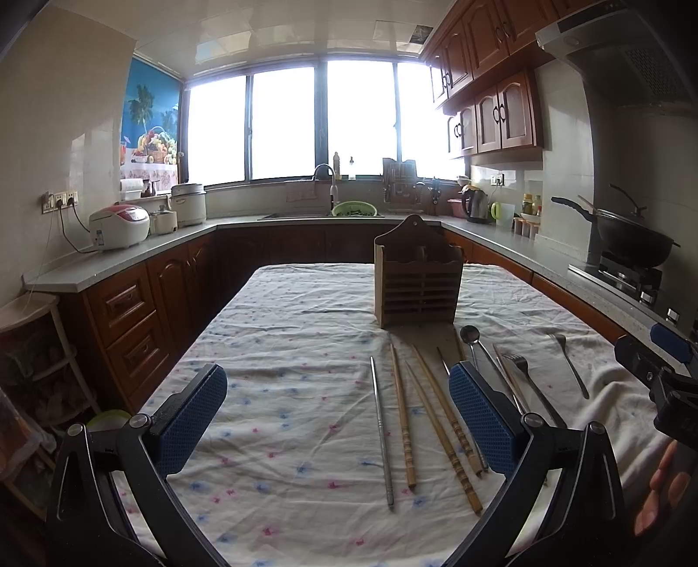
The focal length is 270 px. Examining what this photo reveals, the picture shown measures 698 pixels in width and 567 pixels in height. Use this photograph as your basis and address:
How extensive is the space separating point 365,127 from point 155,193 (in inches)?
71.04

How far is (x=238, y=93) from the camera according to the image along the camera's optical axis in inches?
75.19

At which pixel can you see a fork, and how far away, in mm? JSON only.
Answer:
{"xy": [526, 380], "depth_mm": 285}

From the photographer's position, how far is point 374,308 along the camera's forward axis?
1.720 ft

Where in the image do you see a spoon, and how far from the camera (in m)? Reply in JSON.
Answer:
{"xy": [472, 338], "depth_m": 0.390}

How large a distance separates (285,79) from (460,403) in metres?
2.678

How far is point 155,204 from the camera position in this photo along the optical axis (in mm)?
1601

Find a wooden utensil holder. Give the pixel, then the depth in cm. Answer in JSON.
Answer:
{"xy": [418, 279], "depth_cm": 42.7}

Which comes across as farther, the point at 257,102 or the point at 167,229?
the point at 257,102

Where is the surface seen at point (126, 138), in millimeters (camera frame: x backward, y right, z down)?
(-1267, -1501, -1056)

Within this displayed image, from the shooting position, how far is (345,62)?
1.814 metres

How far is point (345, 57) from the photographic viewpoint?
175.3 cm

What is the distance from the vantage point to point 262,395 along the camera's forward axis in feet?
0.968

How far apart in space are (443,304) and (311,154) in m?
2.097

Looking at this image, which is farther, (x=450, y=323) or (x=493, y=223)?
(x=493, y=223)

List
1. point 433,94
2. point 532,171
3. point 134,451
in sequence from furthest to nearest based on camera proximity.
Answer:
point 433,94 > point 532,171 > point 134,451

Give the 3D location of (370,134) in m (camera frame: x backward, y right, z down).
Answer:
(-2.056, 0.300, -1.306)

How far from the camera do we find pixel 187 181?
2.177 metres

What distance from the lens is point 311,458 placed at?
212 millimetres

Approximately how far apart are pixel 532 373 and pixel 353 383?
0.860 feet
